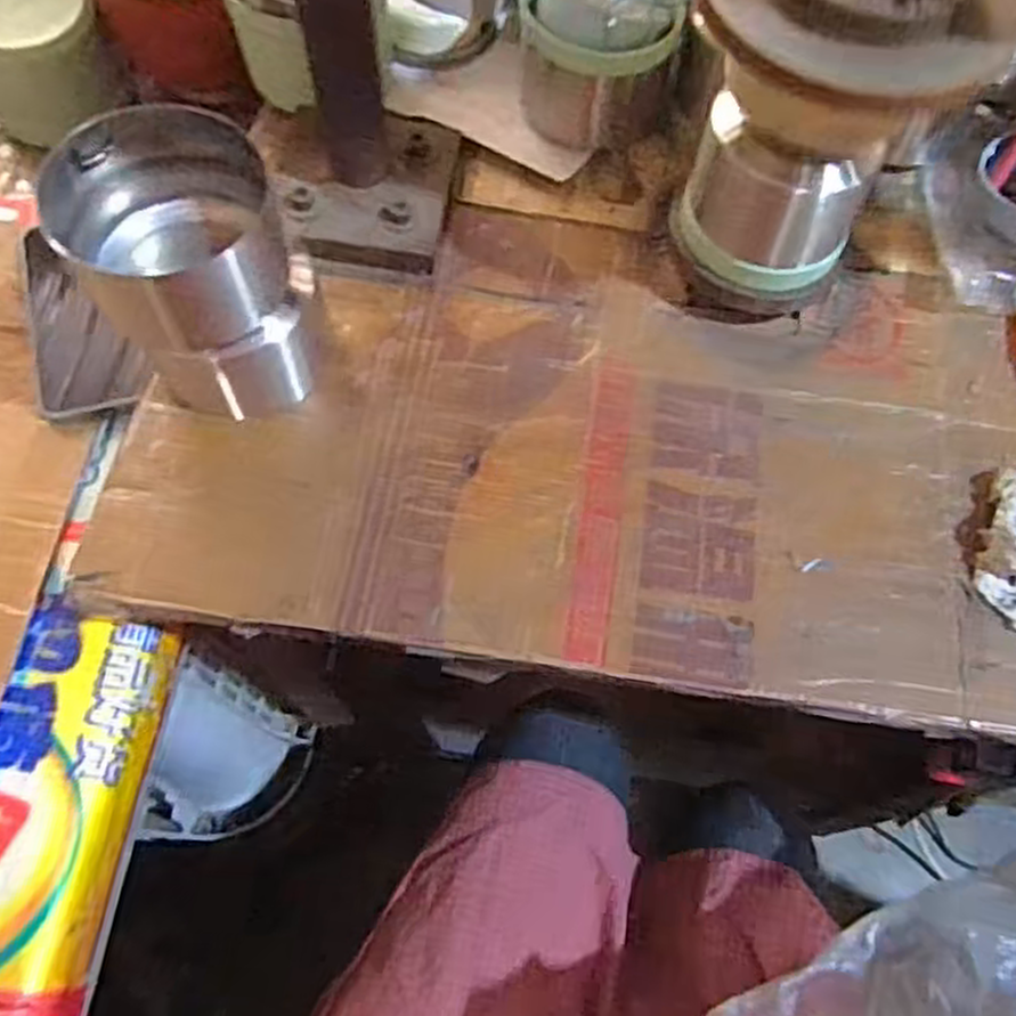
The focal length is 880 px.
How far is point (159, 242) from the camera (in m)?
0.44
